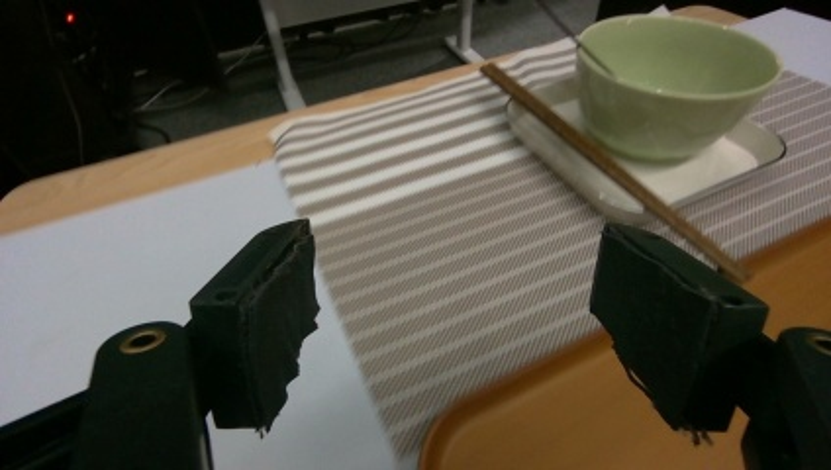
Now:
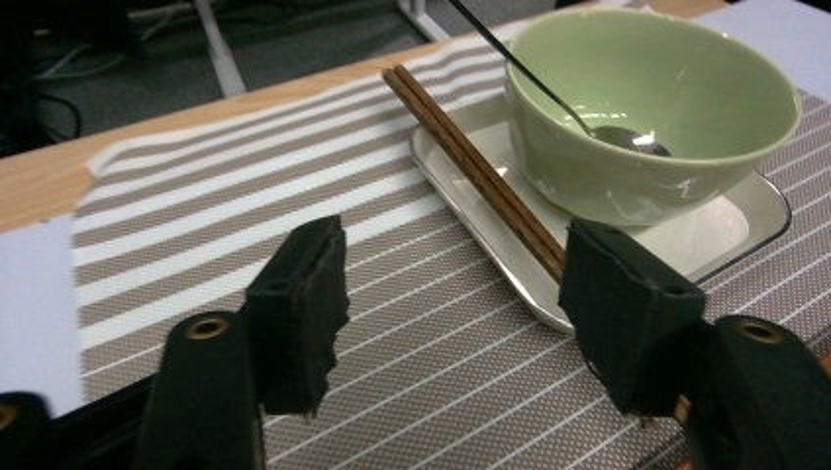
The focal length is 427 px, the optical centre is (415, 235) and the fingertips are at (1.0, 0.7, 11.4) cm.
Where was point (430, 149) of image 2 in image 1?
[520, 115]
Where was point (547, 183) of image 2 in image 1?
[607, 131]
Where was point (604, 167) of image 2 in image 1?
[648, 110]
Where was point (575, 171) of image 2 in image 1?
[627, 117]
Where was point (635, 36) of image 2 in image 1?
[665, 34]
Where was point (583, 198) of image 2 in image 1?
[633, 139]
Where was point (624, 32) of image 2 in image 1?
[657, 32]
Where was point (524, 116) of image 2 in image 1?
[592, 79]
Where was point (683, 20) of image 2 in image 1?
[697, 21]
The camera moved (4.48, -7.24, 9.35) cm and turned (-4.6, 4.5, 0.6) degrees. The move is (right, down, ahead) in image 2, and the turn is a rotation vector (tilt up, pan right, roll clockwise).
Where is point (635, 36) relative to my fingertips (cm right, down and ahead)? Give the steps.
In image 1: (665, 34)
Lens distortion: small
Corrected for the turn = (665, 34) rotated by (4.6, -4.5, -0.6) degrees = (629, -2)
Shift in y = -2 - 36 = -38 px
Pixels from centre = -2 - 235 = -237 px
Depth = (focal length × move down - pixels from centre × move ahead) / shift = (427 × (-7.24) - (-237) × 9.35) / (-38) = (-3091.48 - (-2215.95)) / (-38) = -875.53 / (-38) = 23.0 cm
Right of the camera ≈ 12.0 cm
Down from the camera ≈ -10.8 cm
Offset = (right, down, depth) - fingertips = (12.0, -10.8, 23.0) - (1.0, 0.7, 11.4) = (11.0, -11.5, 11.6) cm
Would closing now pinch that exact spot? no
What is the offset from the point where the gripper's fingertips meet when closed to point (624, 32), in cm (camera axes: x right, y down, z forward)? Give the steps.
In image 1: (657, 32)
Lens distortion: small
Corrected for the turn = (657, 32) rotated by (4.6, -4.5, -0.6) degrees = (621, -5)
Shift in y = -5 - 32 = -37 px
Pixels from centre = -5 - 235 = -240 px
Depth = (focal length × move down - pixels from centre × move ahead) / shift = (427 × (-7.24) - (-240) × 9.35) / (-37) = (-3091.48 - (-2244)) / (-37) = -847.48 / (-37) = 22.9 cm
Right of the camera ≈ 11.3 cm
Down from the camera ≈ -11.1 cm
Offset = (right, down, depth) - fingertips = (11.3, -11.1, 22.9) - (1.0, 0.7, 11.4) = (10.3, -11.8, 11.5) cm
Would closing now pinch that exact spot? no
